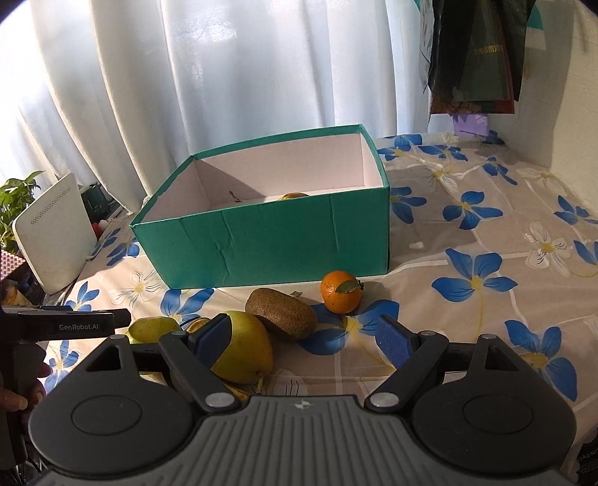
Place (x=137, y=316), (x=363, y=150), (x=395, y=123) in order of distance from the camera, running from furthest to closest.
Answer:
(x=395, y=123) → (x=363, y=150) → (x=137, y=316)

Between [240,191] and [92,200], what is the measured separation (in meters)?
0.444

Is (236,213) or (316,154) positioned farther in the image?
(316,154)

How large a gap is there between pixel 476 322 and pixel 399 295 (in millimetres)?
89

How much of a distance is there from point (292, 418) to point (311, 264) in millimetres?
250

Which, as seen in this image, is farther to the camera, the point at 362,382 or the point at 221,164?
the point at 221,164

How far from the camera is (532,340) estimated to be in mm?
198

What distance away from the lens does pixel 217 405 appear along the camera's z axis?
2.14 inches

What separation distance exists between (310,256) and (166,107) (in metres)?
0.505

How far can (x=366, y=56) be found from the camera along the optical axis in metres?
0.487

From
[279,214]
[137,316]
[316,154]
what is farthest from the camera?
[316,154]

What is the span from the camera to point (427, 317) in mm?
253

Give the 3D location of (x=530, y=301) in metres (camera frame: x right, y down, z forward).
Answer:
(0.254, 0.054, 0.230)

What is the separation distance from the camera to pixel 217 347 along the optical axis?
0.355 ft

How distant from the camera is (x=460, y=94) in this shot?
0.361 m

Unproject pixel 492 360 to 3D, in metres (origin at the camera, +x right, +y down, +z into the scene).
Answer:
(0.064, 0.036, 0.072)

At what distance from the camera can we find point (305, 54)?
48.7cm

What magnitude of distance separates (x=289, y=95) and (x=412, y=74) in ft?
0.966

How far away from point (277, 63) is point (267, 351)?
0.559m

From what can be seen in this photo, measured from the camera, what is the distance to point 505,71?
0.848 feet

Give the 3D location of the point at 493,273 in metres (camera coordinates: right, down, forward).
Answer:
(0.224, 0.025, 0.271)

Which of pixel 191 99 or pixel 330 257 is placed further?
pixel 191 99

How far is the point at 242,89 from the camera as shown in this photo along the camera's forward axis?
1.710ft
